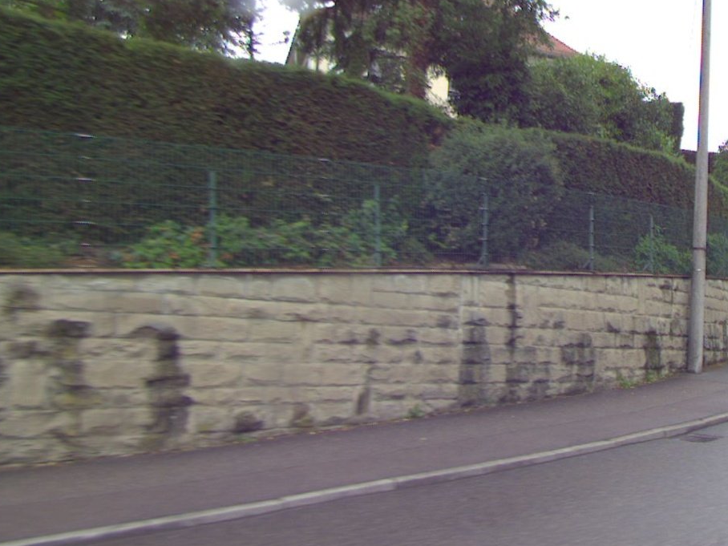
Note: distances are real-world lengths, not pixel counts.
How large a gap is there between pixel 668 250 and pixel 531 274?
518 cm

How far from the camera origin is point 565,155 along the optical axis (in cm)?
1308

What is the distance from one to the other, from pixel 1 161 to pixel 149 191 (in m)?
1.38

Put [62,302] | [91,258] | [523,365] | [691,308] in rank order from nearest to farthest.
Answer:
1. [62,302]
2. [91,258]
3. [523,365]
4. [691,308]

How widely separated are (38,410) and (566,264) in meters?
7.83

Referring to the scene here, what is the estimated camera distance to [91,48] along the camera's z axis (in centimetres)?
884

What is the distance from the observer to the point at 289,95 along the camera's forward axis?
9933mm

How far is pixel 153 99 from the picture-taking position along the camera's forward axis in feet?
30.0

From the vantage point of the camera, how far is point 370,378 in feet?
32.0

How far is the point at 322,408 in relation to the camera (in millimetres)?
9372

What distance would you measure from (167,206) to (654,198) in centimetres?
994

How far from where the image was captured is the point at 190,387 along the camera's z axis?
863cm

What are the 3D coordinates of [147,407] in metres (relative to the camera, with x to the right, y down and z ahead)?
(-2.11, 1.30, 8.44)

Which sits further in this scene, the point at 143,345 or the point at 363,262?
the point at 363,262

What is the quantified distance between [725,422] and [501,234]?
13.3ft

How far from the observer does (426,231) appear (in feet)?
36.5

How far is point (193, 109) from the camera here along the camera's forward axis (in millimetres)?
9395

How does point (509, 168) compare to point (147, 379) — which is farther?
point (509, 168)

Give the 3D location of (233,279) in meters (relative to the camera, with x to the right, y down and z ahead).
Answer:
(-1.36, 0.07, 8.95)

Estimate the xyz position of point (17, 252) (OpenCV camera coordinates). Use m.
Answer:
(-3.27, -0.19, 8.36)

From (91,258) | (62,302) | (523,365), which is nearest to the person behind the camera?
(62,302)

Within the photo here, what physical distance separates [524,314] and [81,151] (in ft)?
19.8

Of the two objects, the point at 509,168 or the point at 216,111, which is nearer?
the point at 216,111
